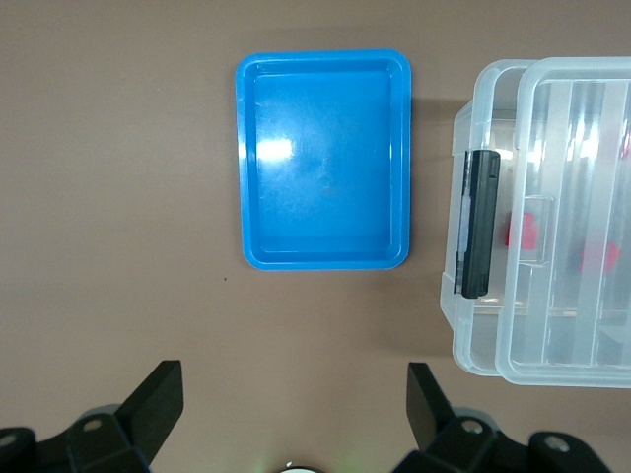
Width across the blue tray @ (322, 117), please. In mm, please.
264

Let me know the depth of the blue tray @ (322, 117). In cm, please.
60.3

